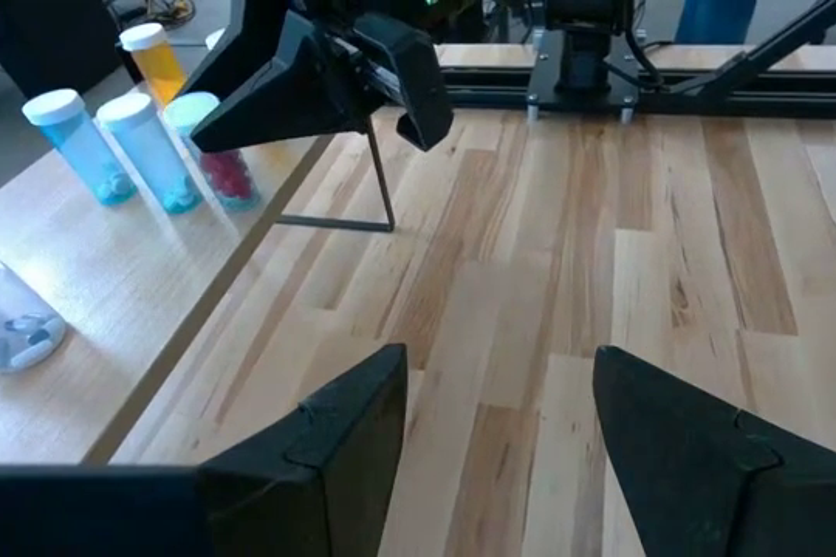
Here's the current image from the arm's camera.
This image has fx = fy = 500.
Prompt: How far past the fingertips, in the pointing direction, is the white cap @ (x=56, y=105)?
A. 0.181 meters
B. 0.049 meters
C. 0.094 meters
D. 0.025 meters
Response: A.

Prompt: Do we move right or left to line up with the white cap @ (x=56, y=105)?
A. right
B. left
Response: B.

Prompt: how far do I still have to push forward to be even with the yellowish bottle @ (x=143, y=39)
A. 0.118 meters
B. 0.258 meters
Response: B.

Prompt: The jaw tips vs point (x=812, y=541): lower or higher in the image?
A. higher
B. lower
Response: A.

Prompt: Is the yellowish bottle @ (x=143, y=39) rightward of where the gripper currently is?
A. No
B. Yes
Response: A.

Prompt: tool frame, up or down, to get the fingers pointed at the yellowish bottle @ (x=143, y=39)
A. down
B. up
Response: B.

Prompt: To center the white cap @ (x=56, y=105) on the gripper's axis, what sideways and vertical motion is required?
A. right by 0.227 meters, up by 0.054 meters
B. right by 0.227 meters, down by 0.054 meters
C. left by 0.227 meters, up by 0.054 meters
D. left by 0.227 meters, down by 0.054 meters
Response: C.

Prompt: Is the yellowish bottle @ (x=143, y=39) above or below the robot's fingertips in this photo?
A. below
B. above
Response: B.

